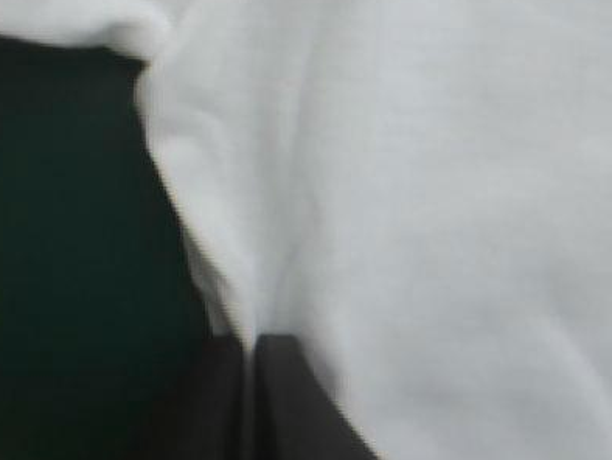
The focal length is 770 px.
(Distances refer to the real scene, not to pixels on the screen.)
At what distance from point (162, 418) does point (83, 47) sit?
0.059m

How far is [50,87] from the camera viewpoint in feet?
0.380

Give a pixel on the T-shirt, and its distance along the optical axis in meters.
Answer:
(485, 165), 0.131 meters

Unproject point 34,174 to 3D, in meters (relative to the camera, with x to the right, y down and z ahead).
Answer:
(-0.042, -0.009, 0.116)

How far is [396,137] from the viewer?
12.6 cm

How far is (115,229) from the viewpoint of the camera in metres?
0.119

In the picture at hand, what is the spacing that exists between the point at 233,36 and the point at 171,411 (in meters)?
0.060

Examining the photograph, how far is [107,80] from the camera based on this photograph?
0.117 meters

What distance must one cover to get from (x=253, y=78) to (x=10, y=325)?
5.5 cm

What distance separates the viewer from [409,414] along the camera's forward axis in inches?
5.13

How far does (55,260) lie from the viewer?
118 millimetres

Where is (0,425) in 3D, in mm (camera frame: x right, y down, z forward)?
(-48, 31, 120)

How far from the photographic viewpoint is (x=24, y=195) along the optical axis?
11.6 centimetres

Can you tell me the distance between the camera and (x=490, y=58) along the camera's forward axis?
130 mm

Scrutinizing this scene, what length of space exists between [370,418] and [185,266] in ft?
0.129
